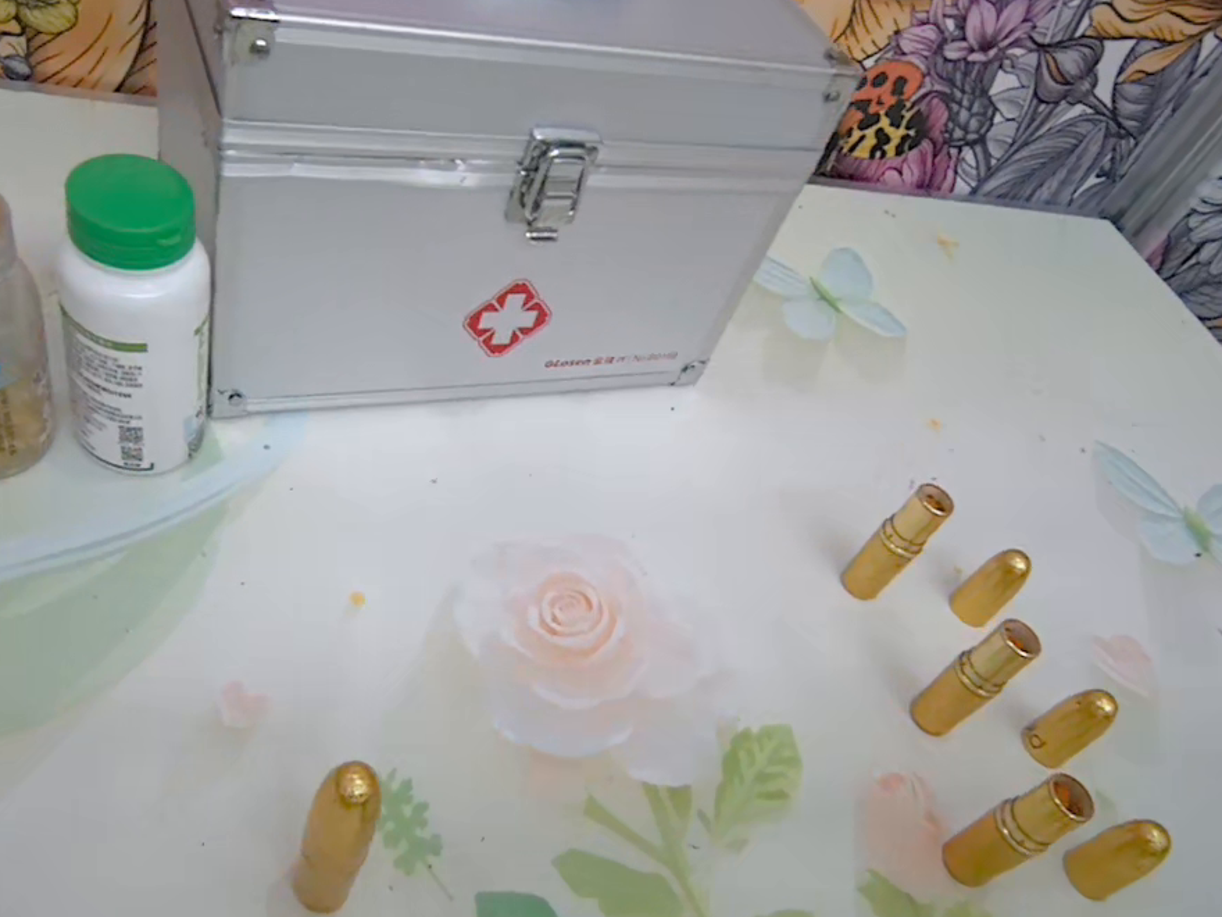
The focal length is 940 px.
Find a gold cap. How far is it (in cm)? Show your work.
Location: (1131, 846)
Endpoints: (1072, 885), (1164, 829)
Size in the image = √((1164 − 1072)² + (885 − 829)²) = 108 px
True size ≈ 4.0 cm
Distance = focal length × true size / size in the image = 940 × 4.0 / 108 = 34.8 cm
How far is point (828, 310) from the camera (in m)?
0.583
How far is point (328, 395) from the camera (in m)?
0.413
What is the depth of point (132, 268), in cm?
31.0
